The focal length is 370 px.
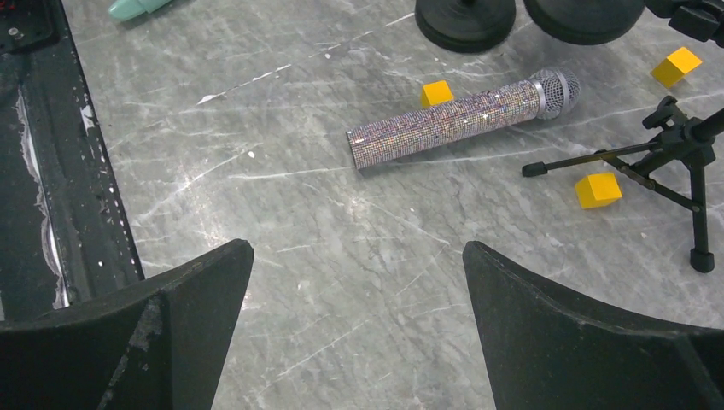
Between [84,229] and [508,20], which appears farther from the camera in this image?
[508,20]

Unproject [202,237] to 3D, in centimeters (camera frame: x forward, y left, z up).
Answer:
(35.1, 15.8, -3.2)

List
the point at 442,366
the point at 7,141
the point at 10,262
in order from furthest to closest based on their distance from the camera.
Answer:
the point at 7,141 > the point at 10,262 > the point at 442,366

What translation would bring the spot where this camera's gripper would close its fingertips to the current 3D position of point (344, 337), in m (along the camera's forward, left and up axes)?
(0.171, 0.015, -0.098)

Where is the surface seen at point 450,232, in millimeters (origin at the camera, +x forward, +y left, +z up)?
(349, -77, -28)

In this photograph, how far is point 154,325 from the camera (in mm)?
86

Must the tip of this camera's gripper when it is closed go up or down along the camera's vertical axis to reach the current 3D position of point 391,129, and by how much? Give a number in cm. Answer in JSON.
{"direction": "up", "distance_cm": 8.7}

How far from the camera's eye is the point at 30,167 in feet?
1.22

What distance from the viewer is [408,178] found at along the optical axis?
36.8 centimetres

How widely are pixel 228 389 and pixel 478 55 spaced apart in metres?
0.42

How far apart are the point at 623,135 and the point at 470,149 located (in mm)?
161

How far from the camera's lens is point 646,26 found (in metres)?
0.42

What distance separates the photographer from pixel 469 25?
41.0 cm

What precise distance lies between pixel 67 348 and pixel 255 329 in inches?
11.01

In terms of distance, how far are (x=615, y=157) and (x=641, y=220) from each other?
7.2 centimetres

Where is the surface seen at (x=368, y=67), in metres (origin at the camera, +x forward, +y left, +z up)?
(0.411, 0.000, 0.150)

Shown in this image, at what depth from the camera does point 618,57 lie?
0.41 m

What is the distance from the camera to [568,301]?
0.279ft

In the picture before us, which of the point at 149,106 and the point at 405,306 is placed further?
the point at 149,106

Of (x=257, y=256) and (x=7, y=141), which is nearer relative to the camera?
(x=257, y=256)

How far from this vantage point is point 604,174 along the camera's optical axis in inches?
13.35

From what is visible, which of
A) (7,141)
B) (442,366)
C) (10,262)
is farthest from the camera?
(7,141)

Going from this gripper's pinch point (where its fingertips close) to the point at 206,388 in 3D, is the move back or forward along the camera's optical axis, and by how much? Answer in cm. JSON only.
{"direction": "back", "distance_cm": 3.7}

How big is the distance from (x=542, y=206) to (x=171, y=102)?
40.2 cm

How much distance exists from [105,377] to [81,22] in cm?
53.3

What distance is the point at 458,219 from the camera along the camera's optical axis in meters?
0.35

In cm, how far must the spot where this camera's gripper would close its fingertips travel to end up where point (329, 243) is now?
20.1
